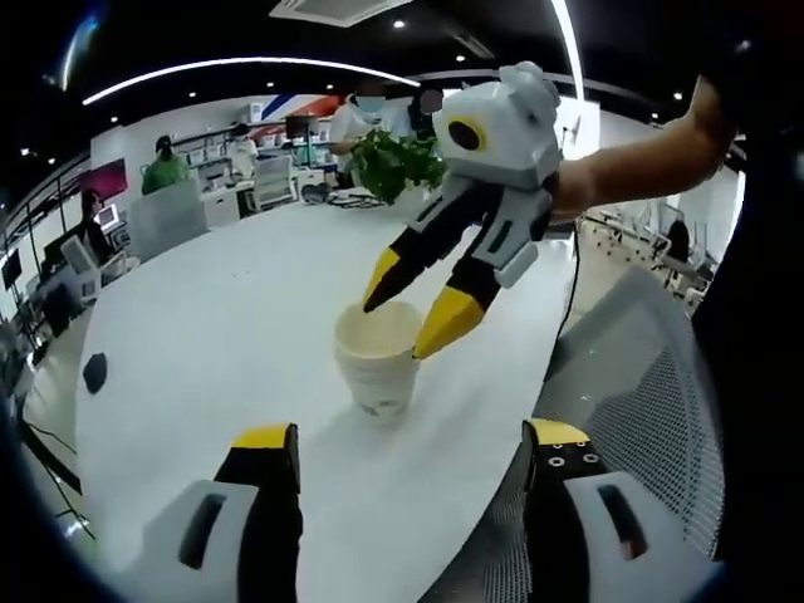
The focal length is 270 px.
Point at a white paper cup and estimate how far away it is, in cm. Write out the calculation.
Position in the image: (374, 342)
Edges: (338, 362), (418, 362)
Size in the image = 418 - 338 = 80 px
Real size ≈ 6.3 cm
Distance from the camera = focal length * real size / size in the image = 270 * 6.3 / 80 = 21.3 cm
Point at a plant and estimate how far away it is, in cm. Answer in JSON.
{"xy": [390, 163], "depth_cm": 72.3}
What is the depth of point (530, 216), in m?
0.14
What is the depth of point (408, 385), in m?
0.23
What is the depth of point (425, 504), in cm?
17.9
